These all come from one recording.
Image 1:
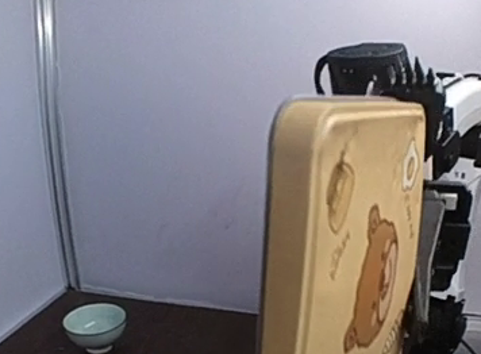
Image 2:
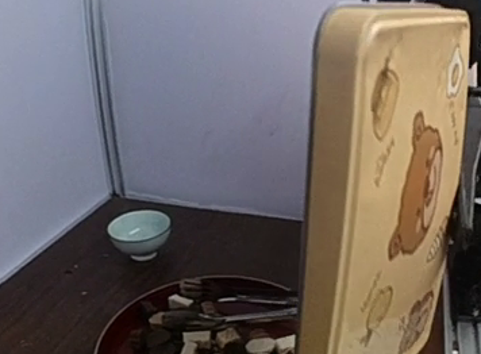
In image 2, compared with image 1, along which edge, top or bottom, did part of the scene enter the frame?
bottom
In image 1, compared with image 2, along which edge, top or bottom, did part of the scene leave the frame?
bottom
